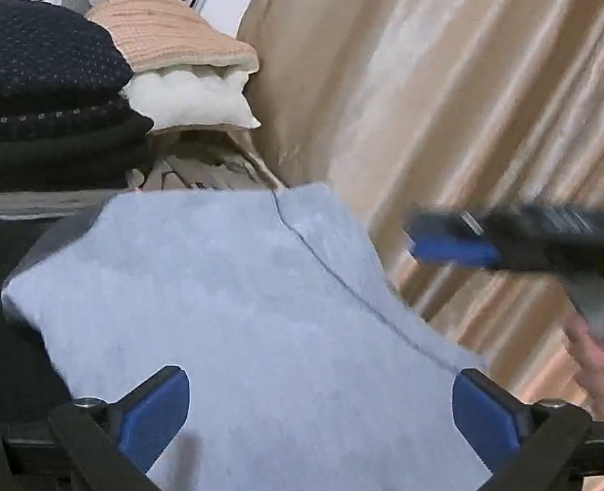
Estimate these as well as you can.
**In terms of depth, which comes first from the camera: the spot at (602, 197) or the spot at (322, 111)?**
The spot at (602, 197) is nearer the lens.

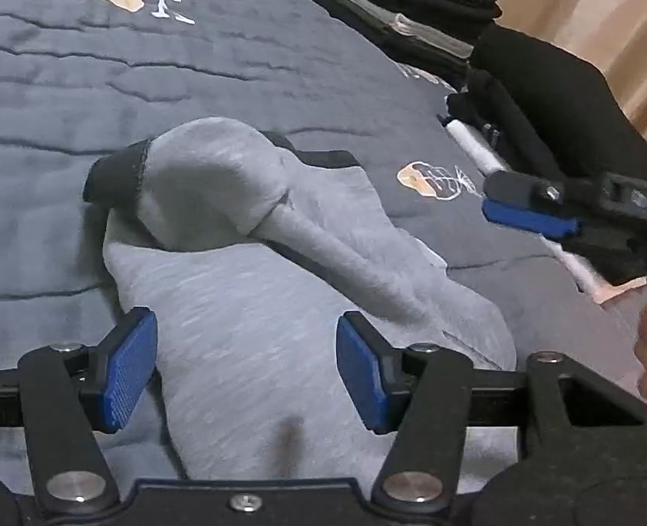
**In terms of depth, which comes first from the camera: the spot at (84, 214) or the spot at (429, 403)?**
The spot at (429, 403) is nearer the lens.

